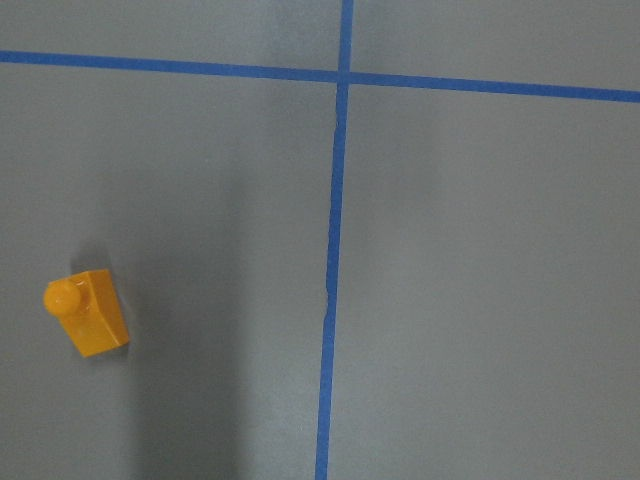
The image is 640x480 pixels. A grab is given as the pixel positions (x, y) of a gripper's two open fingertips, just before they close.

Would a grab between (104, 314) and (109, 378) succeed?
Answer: No

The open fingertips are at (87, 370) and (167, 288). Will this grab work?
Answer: No

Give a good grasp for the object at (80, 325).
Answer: [[55, 324], [121, 303]]

